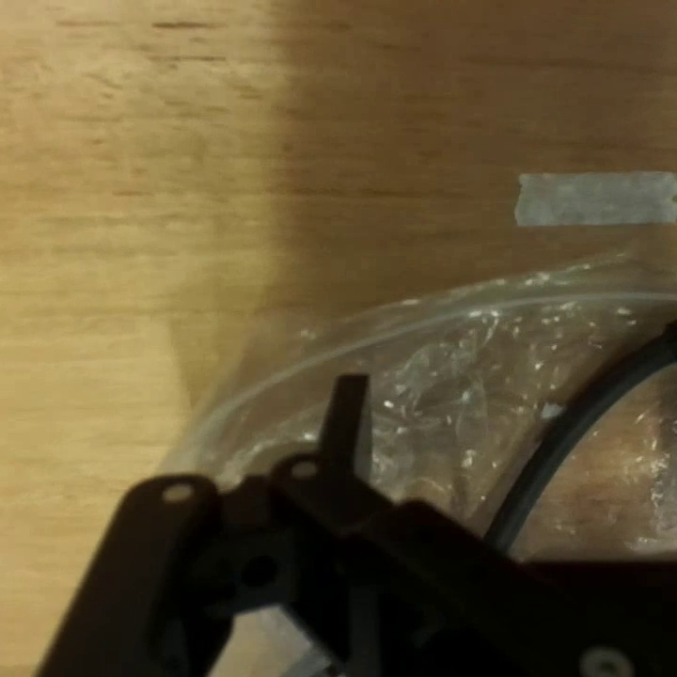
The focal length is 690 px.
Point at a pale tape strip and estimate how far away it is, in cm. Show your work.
Location: (598, 199)
Edge pixels: (597, 173), (598, 224)
Size in the image = sqrt((598 - 597)^2 + (224 - 173)^2) = 51 px
Actual size: about 1.3 cm
Depth = focal length * actual size / size in the image = 690 * 1.3 / 51 = 17.6 cm
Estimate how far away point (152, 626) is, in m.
0.081
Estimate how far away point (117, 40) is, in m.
0.143
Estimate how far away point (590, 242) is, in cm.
17.5
